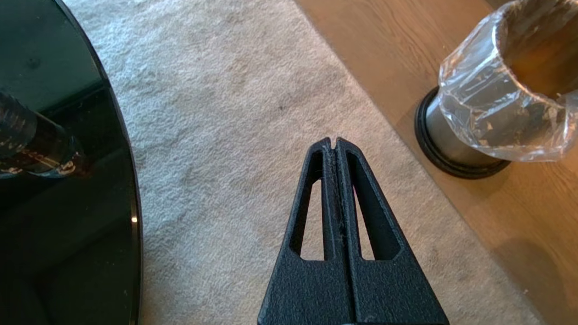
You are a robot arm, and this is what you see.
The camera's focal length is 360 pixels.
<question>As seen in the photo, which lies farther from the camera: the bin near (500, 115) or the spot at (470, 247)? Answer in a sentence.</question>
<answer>Comparing the bin near (500, 115) with the spot at (470, 247), the object at greater depth is the spot at (470, 247).</answer>
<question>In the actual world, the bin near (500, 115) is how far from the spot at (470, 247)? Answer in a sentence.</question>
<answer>distance from the bin near (500, 115) to the spot at (470, 247) is roughly 13.3 inches</answer>
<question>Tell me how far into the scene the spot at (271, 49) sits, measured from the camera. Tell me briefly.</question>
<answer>The spot at (271, 49) sits 34.4 inches from the camera.</answer>
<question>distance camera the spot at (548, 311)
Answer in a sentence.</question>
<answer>In camera coordinates, the spot at (548, 311) has a depth of 26.7 inches.</answer>
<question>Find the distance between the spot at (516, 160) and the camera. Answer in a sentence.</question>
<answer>The spot at (516, 160) lies at roughly 18.8 inches from the camera.</answer>
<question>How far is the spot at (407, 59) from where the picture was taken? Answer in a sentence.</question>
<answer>The camera is separated from the spot at (407, 59) by 34.3 inches.</answer>
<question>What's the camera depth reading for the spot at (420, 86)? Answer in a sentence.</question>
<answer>From where the picture was taken, the spot at (420, 86) is about 33.3 inches away.</answer>
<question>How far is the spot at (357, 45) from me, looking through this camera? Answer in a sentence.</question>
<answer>The distance from the camera to the spot at (357, 45) comes out to 34.7 inches.</answer>
